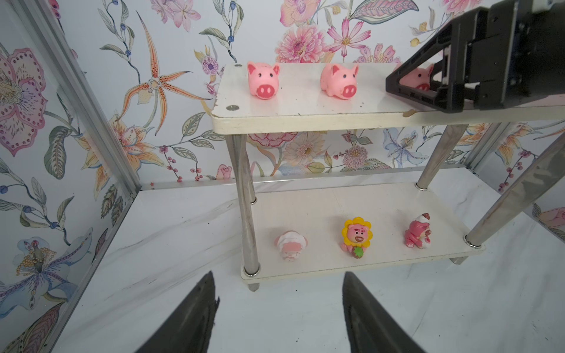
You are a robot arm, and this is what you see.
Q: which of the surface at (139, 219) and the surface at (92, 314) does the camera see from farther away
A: surface at (139, 219)
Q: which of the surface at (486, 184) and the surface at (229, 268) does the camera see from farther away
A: surface at (486, 184)
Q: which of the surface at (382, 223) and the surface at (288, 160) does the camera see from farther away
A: surface at (288, 160)
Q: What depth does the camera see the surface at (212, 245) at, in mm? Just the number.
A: 464
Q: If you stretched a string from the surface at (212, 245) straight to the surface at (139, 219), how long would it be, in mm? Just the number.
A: 214
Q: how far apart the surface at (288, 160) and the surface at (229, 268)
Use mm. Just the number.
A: 356
